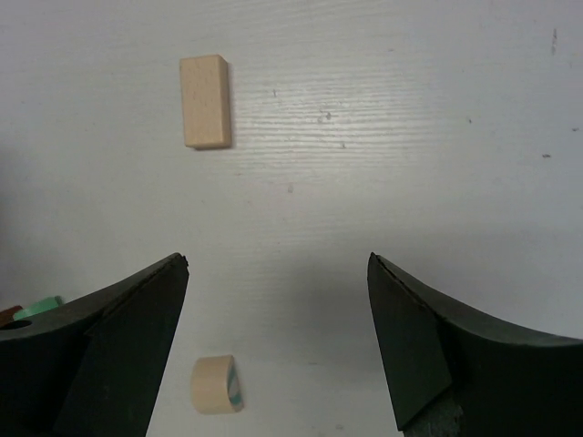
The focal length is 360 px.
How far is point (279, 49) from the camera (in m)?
0.243
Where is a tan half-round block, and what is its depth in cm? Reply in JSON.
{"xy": [215, 389], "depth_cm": 25.7}
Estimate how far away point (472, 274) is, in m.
0.237
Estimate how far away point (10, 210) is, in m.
0.294
